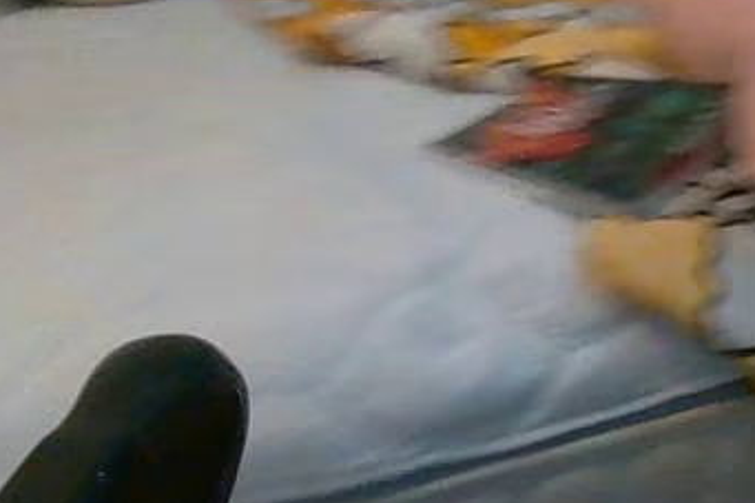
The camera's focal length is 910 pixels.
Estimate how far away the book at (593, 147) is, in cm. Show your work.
Physical size ≈ 18.9 cm
Opposite edges: (435, 147), (722, 147)
Apparent size = 722 − 435 = 287 px
Distance from the camera = focal length × physical size ÷ apparent size = 910 × 18.9 ÷ 287 = 59.9 cm
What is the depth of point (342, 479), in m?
0.438
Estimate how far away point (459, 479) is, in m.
0.458
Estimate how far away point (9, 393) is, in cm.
41.7
